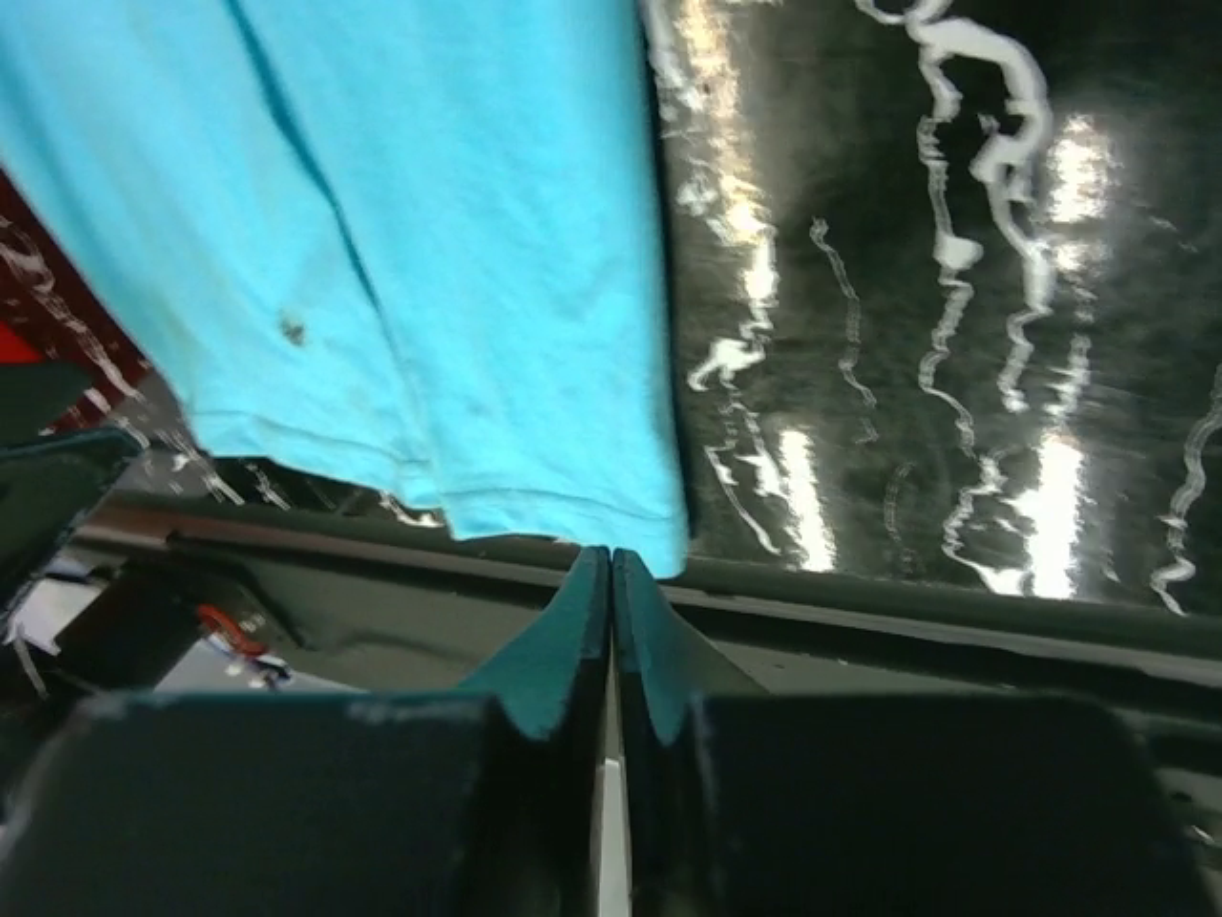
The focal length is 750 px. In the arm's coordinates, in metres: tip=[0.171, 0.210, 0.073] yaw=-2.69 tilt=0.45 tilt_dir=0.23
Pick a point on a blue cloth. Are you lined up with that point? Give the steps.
Blue cloth: pixel (367, 218)
Spot straight below the gripper: (719, 380)
Error right in the picture ≈ -0.096 m
Error up in the picture ≈ 0.030 m
Picture right, in the arm's axes = (cos(yaw), sin(yaw)) = (cos(-2.69), sin(-2.69)) = (-0.900, -0.436)
Picture up, in the arm's axes = (-sin(yaw), cos(yaw)) = (0.436, -0.900)
Move = error right × picture right + error up × picture up = -0.096 × (-0.900, -0.436) + 0.030 × (0.436, -0.900) = (0.099, 0.015) m
Target = tip + move = (0.171, 0.210) + (0.099, 0.015) = (0.270, 0.225) m
Length of the move = √(0.099² + 0.015²) = 0.100 m
Lined up (within 0.02 m)? 0.100 ≥ 0.02, so no
